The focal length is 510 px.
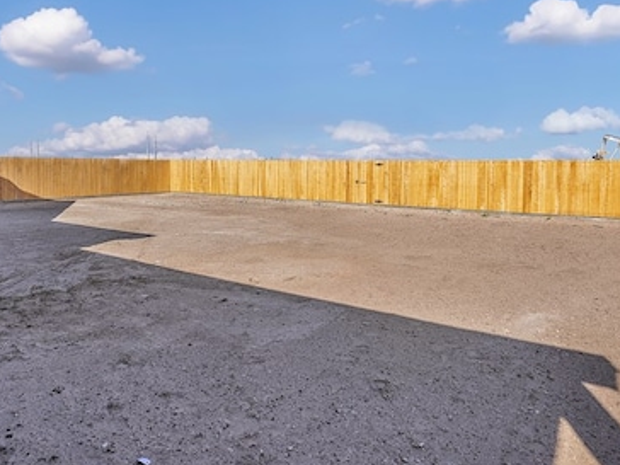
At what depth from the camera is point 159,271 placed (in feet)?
26.8

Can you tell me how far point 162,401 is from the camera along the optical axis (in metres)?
3.83

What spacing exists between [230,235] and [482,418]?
30.3 feet

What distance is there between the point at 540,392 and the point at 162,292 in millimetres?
4751

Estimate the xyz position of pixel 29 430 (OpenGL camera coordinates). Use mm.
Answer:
(-1826, -1273, -3432)

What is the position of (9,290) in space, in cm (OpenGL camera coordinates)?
(-410, -77, -700)

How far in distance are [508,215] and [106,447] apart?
15834 mm

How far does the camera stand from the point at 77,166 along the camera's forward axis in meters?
25.3

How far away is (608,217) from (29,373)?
16118mm

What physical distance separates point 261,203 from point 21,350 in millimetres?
17430

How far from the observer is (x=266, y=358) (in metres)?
4.66

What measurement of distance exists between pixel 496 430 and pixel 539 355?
1613 millimetres

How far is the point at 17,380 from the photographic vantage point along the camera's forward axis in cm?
417

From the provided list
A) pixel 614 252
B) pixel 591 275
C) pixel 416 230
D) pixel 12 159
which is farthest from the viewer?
pixel 12 159

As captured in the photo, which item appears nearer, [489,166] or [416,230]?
[416,230]

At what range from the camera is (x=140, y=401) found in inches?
151

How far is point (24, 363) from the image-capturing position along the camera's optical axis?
451 centimetres

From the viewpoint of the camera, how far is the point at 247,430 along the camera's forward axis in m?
3.46

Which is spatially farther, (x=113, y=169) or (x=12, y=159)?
(x=113, y=169)

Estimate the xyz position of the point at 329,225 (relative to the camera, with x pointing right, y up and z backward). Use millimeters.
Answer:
(566, 237, -14608)

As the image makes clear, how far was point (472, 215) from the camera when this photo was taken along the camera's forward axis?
56.2 ft

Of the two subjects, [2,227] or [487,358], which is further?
[2,227]

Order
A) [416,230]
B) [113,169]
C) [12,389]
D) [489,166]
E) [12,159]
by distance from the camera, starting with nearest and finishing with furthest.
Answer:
[12,389], [416,230], [489,166], [12,159], [113,169]
